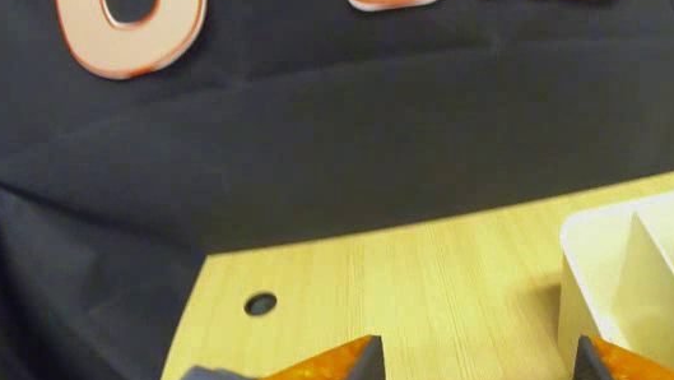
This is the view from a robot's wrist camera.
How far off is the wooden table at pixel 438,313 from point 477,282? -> 7.8 cm
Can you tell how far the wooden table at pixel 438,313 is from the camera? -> 49.5 cm
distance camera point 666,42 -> 40.8 cm
